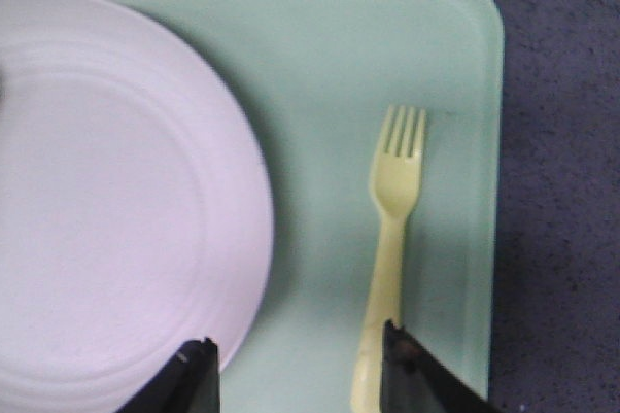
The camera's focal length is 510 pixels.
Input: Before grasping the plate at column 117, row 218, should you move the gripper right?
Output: no
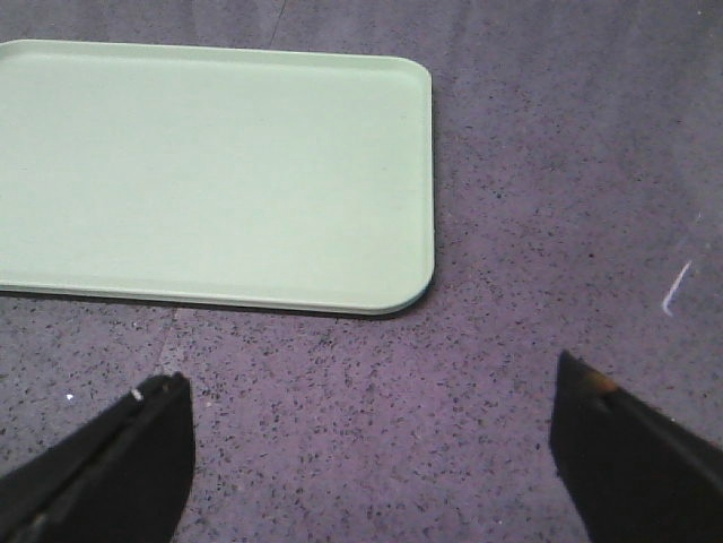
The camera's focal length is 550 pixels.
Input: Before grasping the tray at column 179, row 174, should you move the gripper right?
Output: no
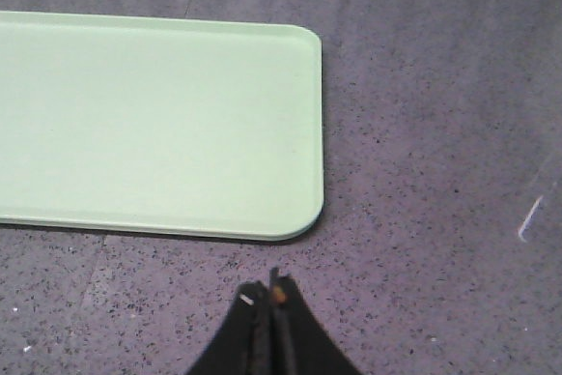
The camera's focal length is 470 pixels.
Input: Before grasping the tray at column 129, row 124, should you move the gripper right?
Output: no
